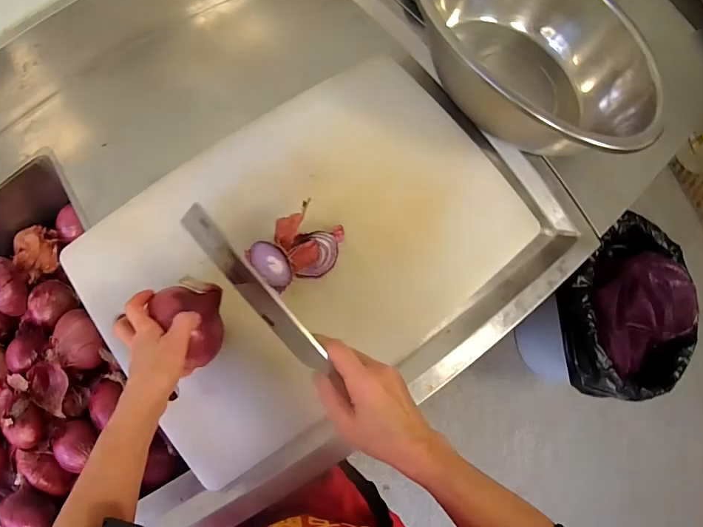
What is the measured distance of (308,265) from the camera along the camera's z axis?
53.2 centimetres

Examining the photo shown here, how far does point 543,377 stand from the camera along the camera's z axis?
4.750 feet

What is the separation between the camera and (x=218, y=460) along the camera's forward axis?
46.3 centimetres

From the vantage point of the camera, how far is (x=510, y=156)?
0.655 metres

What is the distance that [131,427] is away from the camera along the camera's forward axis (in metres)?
0.318

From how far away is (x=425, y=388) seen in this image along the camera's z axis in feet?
1.759

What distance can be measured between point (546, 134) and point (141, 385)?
54.7 cm

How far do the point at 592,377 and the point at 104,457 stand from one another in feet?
3.436

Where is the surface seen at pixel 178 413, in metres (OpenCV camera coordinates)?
(-0.194, 0.171, 0.471)

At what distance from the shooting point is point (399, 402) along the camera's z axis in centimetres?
35.7

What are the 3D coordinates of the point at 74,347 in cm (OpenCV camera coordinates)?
(-38.2, 11.5, 53.9)

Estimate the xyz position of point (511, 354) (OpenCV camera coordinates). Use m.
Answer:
(0.558, 0.299, 1.474)

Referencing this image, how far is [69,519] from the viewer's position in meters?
0.256

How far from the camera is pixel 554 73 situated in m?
0.720

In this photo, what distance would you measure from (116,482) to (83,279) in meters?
0.287
